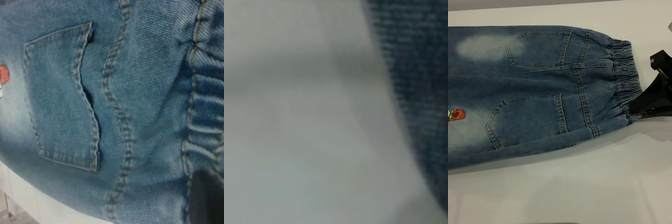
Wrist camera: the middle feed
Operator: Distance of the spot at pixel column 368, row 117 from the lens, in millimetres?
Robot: 123 mm
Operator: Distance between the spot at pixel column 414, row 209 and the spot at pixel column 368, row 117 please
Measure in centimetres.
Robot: 2.0 cm
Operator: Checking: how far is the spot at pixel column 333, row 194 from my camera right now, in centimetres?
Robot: 12.5 cm
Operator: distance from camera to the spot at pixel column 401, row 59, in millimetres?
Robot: 112 mm
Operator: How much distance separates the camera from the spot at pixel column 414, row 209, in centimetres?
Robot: 12.7 cm
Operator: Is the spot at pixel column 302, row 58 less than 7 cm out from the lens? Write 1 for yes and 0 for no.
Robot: 0
